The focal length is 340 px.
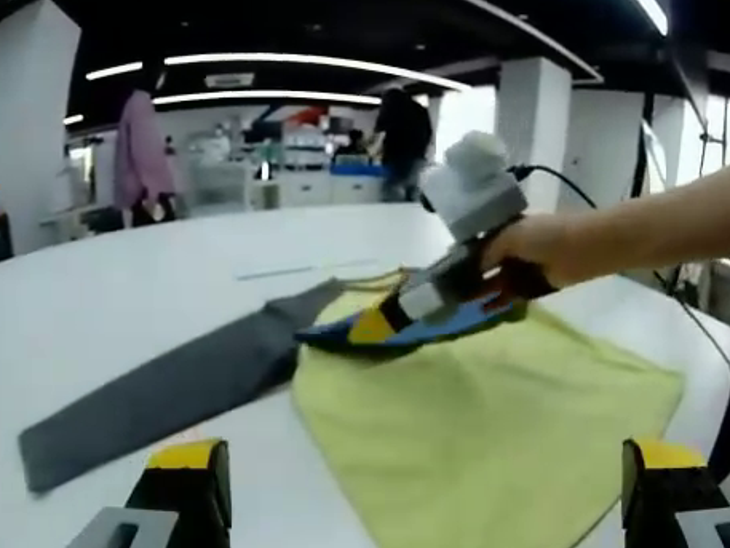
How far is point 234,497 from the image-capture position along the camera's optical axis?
16.7cm

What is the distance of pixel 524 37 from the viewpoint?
10.491 ft

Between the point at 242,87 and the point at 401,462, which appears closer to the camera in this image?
the point at 401,462

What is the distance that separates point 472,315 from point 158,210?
178.5cm

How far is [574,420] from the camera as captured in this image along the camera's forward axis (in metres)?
0.222

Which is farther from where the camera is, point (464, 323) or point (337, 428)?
point (464, 323)

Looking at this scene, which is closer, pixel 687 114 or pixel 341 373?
pixel 341 373

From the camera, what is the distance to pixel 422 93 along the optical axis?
581.2 centimetres

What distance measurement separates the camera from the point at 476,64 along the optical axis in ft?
14.639

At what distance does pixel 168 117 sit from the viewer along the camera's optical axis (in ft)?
17.028

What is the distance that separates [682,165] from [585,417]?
514.1 cm

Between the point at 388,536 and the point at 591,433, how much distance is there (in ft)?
0.598

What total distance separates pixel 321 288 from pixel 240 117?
649.3 cm

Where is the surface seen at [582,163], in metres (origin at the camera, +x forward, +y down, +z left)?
(4.289, -1.809, -3.277)

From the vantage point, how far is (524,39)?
10.614ft

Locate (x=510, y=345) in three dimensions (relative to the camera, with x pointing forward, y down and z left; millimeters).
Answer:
(337, 77, -156)

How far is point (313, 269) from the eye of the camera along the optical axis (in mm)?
559
